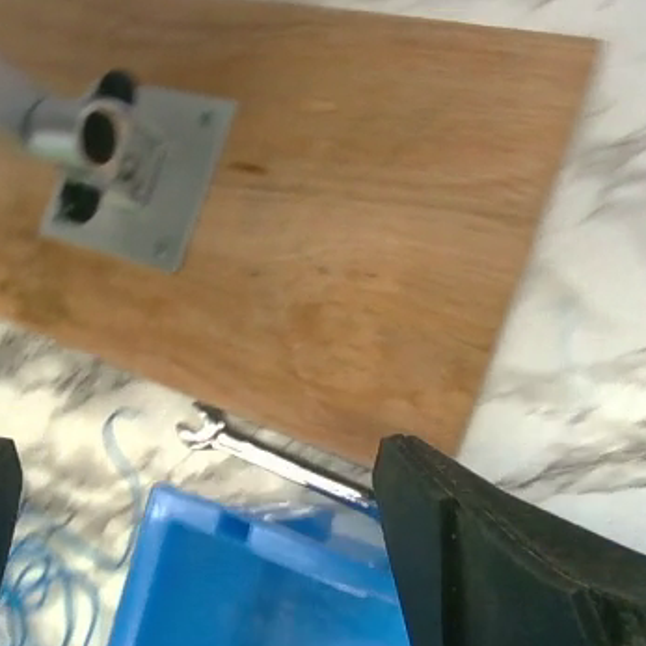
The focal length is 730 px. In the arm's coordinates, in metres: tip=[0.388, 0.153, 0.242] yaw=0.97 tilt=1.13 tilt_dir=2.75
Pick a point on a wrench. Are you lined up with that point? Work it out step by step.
Wrench: at (213, 436)
Going straight down, the gripper lands at: (403, 488)
Gap right in the image: about -0.098 m
Gap up in the image: about 0.030 m
Image right, in the arm's axes = (cos(yaw), sin(yaw)) = (cos(0.97), sin(0.97)) = (0.565, 0.825)
Image up, in the arm's axes = (-sin(yaw), cos(yaw)) = (-0.825, 0.565)
Move = gap right * image right + gap up * image up = -0.098 * (0.565, 0.825) + 0.030 * (-0.825, 0.565) = (-0.080, -0.064) m
Target = tip + move = (0.388, 0.153) + (-0.080, -0.064) = (0.308, 0.089) m
Length of the move = sqrt((-0.080)^2 + (-0.064)^2) = 0.102 m
Lined up (within 0.02 m)? 0.102 >= 0.02, so no
